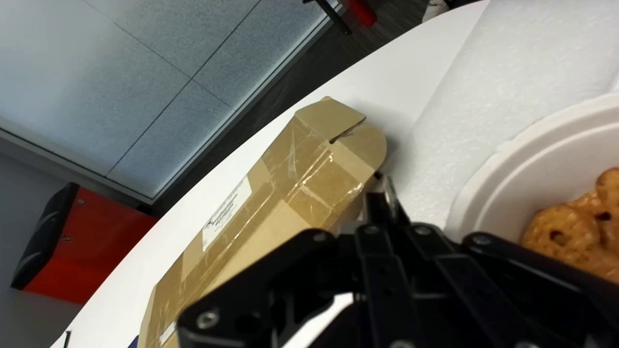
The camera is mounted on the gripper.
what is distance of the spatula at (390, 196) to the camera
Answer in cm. 15.9cm
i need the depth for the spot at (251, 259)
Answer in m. 0.274m
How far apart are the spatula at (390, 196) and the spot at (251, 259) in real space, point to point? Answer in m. 0.151m
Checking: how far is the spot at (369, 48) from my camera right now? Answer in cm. 188.0cm
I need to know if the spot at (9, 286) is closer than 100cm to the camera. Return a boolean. false
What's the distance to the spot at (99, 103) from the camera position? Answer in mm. 2371mm
